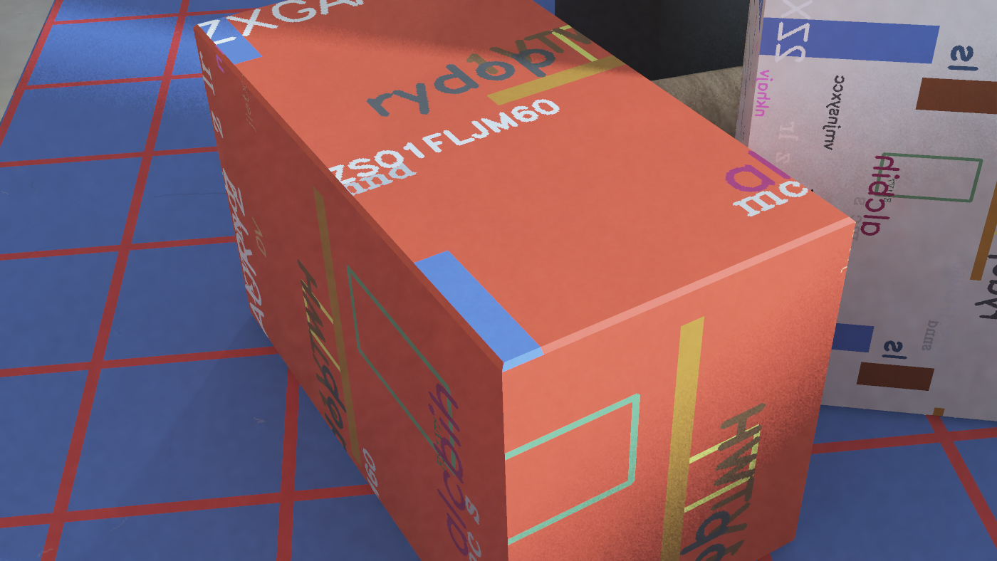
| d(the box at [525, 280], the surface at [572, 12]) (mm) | 211 |
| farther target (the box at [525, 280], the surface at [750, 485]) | surface at [750, 485] |
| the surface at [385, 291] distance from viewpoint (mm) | 193 |
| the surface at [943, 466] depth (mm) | 247 |
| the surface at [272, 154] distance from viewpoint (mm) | 224 |
